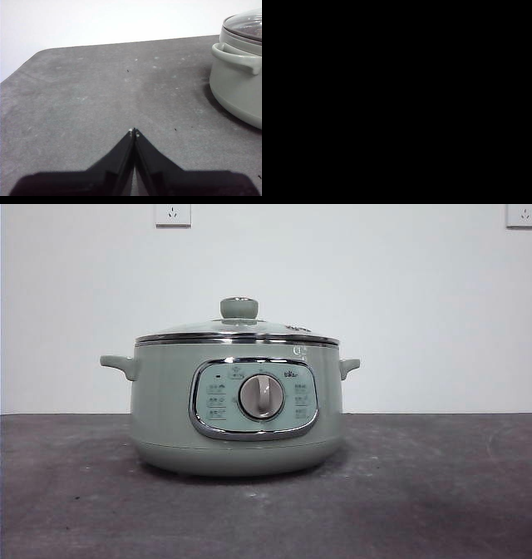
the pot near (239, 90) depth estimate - 0.27 meters
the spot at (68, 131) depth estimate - 0.32 meters
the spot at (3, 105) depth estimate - 0.41 meters
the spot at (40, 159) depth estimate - 0.27 meters
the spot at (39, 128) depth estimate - 0.33 meters
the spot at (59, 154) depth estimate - 0.28 meters
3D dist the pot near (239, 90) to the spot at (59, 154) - 0.28 meters
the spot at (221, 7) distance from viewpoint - 0.71 meters
